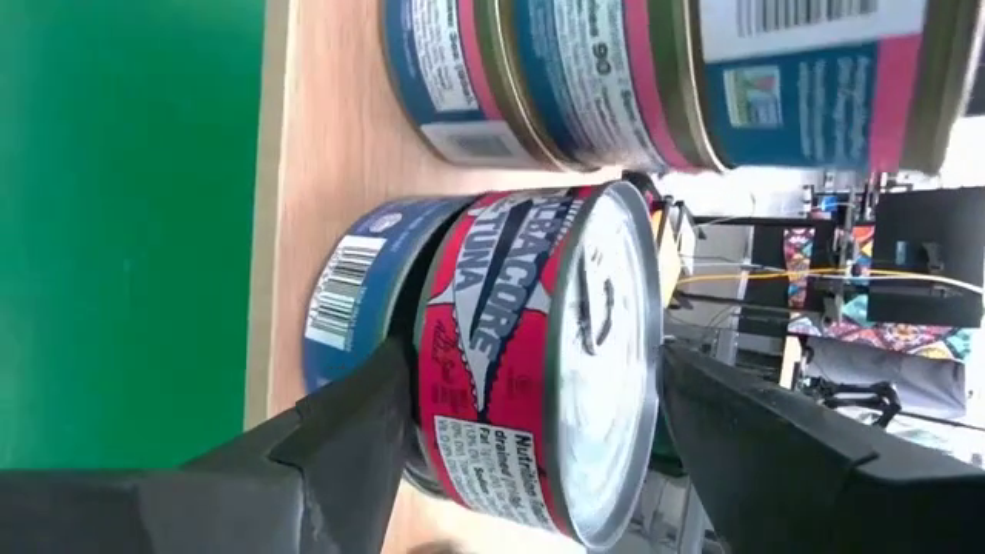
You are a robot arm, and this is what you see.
Horizontal side of the fingertips where the blue-labelled tin located at (357, 276) appears: left
Which way the red-labelled tin located at (537, 362) moves to reach the blue-labelled tin located at (357, 276), left or right in the image: left.
Vertical direction of the blue-labelled tin located at (357, 276) from the red-labelled tin located at (537, 362) in the frame: up
